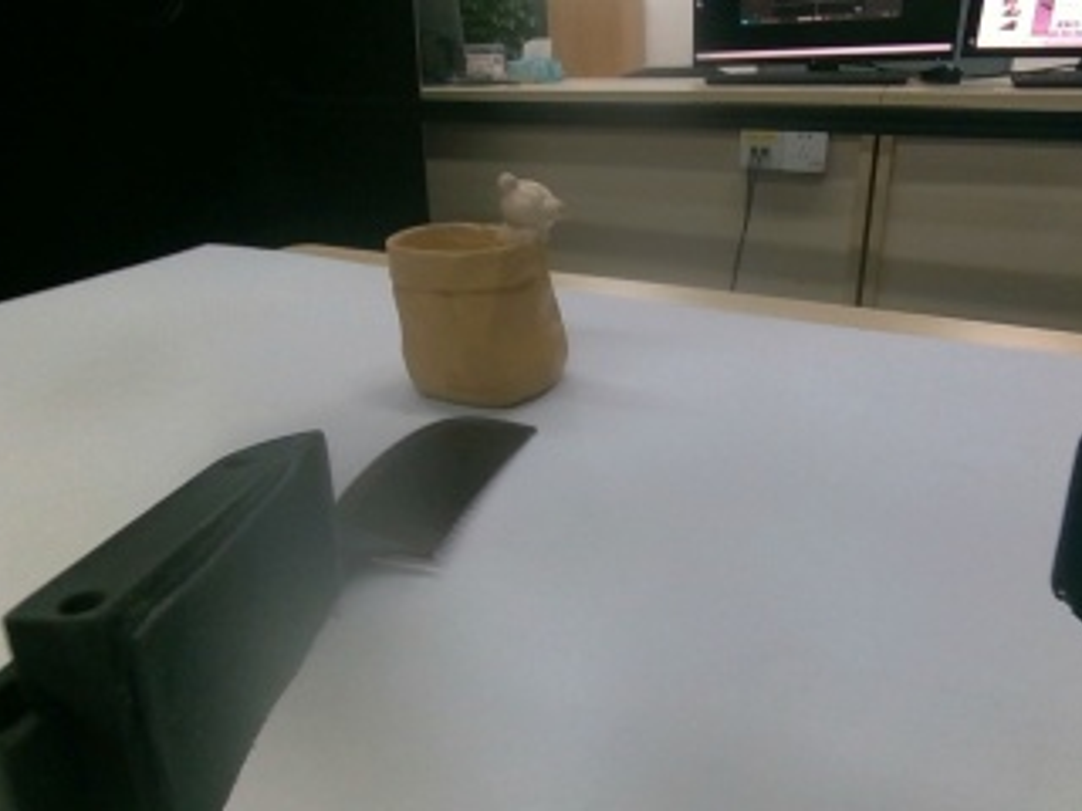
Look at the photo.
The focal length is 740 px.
Tell me how wide the tan bag-shaped holder at (481, 326) is. Tell me briefly.
I'd put it at 0.076 m.
